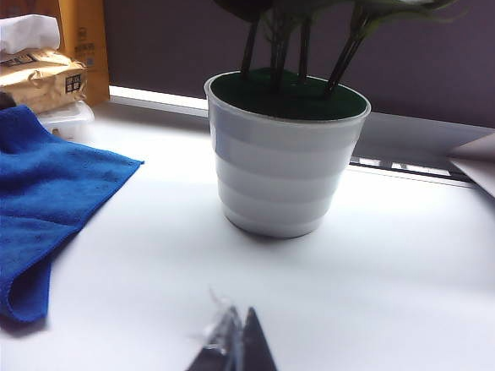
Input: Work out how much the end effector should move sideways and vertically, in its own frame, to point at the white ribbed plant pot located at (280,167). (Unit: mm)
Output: right by 10 / down by 82
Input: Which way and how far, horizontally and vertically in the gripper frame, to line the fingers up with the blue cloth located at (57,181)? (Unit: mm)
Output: left by 238 / down by 140
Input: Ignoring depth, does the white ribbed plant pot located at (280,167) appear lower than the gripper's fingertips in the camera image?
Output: No.
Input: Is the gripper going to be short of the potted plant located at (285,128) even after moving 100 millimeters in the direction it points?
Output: Yes.
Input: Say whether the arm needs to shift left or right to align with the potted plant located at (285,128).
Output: right
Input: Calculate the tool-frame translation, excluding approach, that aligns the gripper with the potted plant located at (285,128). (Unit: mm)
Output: right by 14 / down by 42
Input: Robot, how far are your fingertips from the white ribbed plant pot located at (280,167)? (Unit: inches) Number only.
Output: 9.6
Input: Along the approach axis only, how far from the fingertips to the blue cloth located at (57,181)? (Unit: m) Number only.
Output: 0.301
